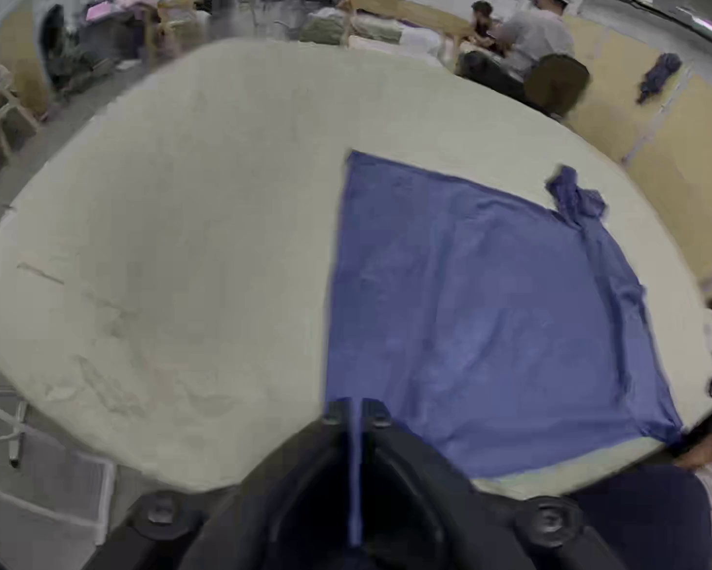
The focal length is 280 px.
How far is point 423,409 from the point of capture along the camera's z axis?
0.691 feet

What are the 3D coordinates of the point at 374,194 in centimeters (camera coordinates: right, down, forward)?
(2.3, -11.3, 33.1)

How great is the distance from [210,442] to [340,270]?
19.0 centimetres

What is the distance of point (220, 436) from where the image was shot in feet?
0.57

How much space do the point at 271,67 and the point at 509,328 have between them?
729 mm

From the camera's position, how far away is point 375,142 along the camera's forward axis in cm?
39.7

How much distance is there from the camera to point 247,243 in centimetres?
26.1

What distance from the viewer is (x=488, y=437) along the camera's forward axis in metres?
0.20

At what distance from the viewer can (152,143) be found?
1.029 ft

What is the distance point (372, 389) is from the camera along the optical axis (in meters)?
0.21

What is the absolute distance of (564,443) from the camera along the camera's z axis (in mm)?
204

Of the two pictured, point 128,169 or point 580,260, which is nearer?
point 128,169

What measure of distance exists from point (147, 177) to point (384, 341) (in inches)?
14.10

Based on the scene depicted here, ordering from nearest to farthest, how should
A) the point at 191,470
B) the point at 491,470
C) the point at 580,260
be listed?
1. the point at 191,470
2. the point at 491,470
3. the point at 580,260

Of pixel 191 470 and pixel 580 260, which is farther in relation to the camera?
pixel 580 260

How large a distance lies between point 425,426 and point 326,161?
1.079 feet

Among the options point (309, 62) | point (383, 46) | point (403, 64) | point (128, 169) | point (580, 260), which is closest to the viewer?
point (128, 169)

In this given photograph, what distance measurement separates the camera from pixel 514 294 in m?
0.29

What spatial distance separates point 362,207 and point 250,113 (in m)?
0.28

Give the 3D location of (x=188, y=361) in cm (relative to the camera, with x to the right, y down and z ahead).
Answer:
(-13.8, 6.4, 19.6)

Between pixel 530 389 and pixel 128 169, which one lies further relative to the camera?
pixel 128 169

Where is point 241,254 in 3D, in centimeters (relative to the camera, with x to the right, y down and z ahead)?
(-11.1, -3.0, 25.4)

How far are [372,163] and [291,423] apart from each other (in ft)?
1.09
